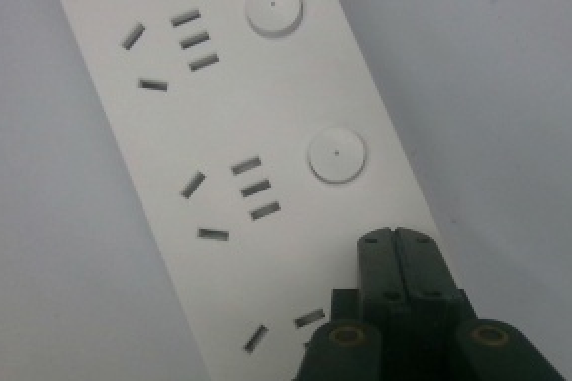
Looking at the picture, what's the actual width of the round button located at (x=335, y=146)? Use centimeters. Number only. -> 1.3
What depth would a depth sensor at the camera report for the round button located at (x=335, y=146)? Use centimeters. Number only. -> 10.8
